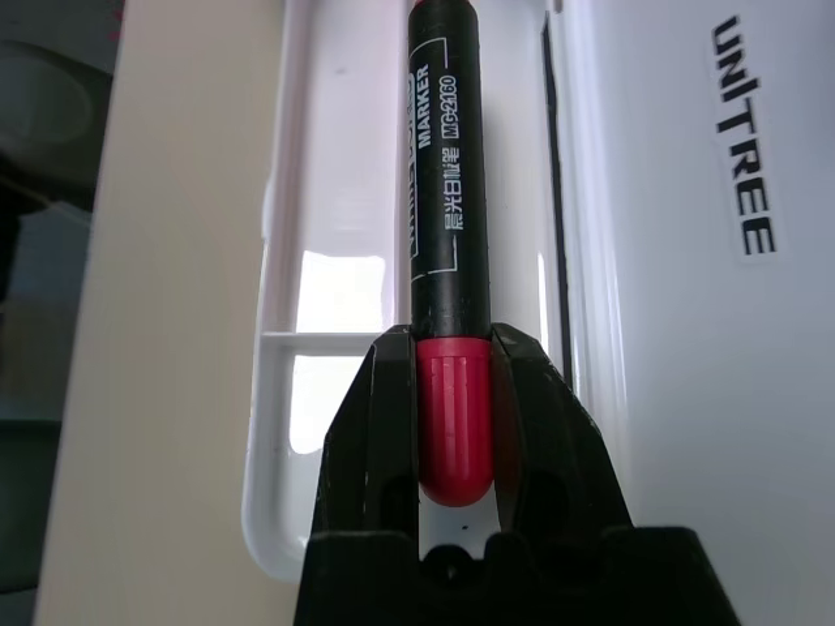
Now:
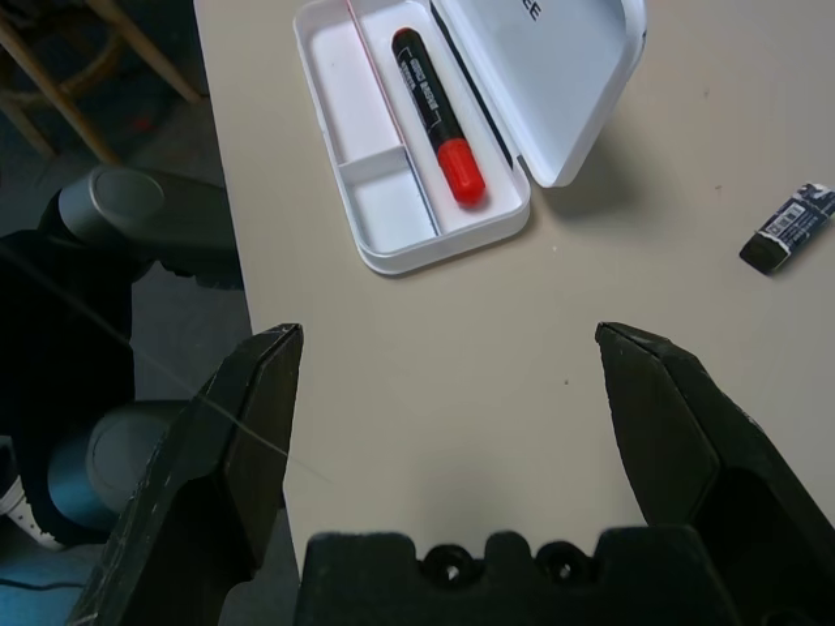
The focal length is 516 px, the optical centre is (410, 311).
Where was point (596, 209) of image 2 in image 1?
hidden
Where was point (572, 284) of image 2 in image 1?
out of view
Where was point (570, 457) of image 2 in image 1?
out of view
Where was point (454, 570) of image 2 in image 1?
on the gripper
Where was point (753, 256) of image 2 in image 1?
out of view
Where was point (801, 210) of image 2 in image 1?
out of view
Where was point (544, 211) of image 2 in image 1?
hidden
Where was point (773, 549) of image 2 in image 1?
on the gripper
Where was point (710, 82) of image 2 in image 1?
out of view
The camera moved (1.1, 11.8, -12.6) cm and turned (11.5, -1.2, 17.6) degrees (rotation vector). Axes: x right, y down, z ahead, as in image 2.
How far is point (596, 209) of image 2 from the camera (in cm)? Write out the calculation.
Match in image 1: hidden, so can't triangulate
Depth by eye ≈ 24.3 cm
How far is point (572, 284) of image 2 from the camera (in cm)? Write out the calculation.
Match in image 1: out of view, so can't triangulate
Depth by eye ≈ 22.8 cm
